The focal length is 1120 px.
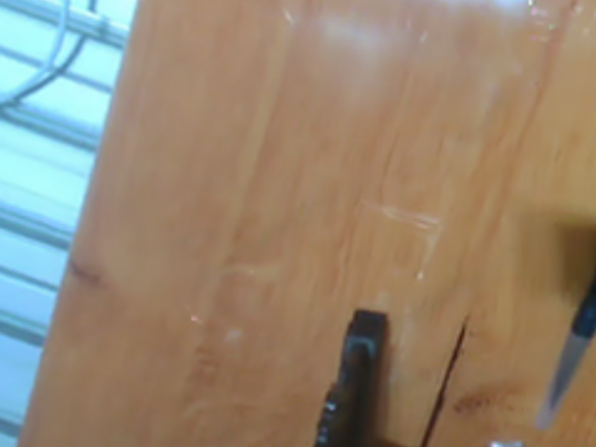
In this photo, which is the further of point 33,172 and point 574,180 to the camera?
point 33,172

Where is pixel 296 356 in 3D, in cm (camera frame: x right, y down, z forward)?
(0.0, 5.6, 48.3)

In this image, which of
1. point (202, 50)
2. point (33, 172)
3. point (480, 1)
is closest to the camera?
point (480, 1)

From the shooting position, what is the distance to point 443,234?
457 mm

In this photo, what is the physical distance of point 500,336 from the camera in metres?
0.462

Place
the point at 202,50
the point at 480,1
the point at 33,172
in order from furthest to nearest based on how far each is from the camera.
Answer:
the point at 33,172
the point at 202,50
the point at 480,1

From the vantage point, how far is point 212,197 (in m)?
0.474

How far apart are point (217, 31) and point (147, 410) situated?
0.550 ft

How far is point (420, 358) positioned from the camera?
18.55 inches

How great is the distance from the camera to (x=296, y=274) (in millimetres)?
474

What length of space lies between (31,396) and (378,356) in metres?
0.158

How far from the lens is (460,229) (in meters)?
0.455

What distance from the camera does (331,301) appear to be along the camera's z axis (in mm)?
474

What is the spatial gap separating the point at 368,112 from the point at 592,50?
0.093m

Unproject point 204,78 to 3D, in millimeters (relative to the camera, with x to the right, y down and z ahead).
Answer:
(-37, -59, 463)

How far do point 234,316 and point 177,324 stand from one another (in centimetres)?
2.5

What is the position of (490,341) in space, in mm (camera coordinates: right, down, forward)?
(80, 49, 463)

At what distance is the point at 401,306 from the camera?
18.42 inches

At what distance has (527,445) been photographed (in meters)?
0.470

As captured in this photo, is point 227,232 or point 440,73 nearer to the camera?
point 440,73

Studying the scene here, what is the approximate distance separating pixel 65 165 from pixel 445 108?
0.162 m

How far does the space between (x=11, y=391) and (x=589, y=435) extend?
0.253 metres
